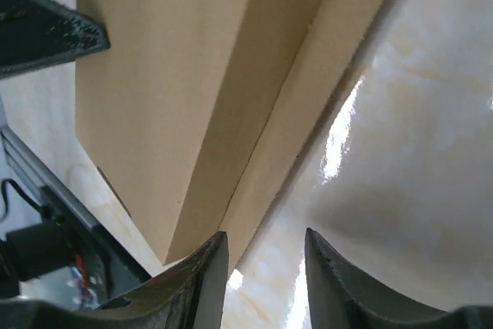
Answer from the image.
So is the cardboard located at (175, 104) left of the fingers, or right of them?
left
How far to go forward till I'm level with the cardboard located at (175, 104)? Roughly is fine. Write numbers in words.
forty-six millimetres
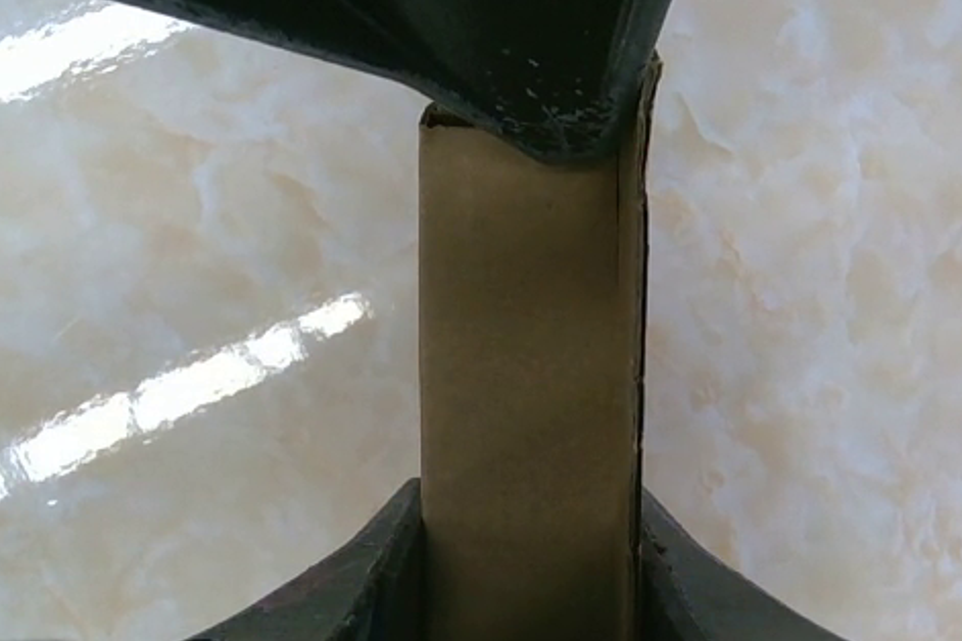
How far to go forward till I'm level with the cardboard located at (532, 245)? Roughly is fine. Write numbers in words.
ten millimetres
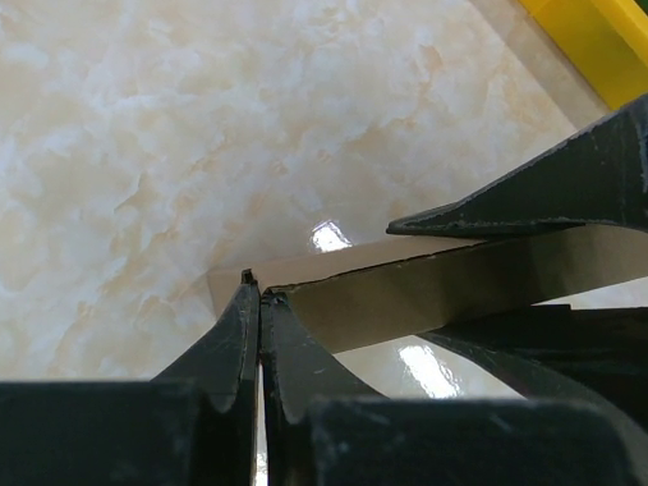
How far to go forward till I'm level with the yellow tray located at (579, 3)? Roughly is fine. Write numbers in words.
two hundred thirty-four millimetres
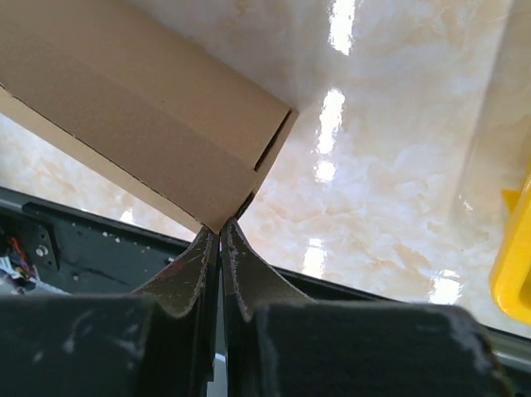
How far to go forward till I'm level with the cardboard located at (128, 97)? Roughly is fine. Write numbers in words.
fifty-five millimetres
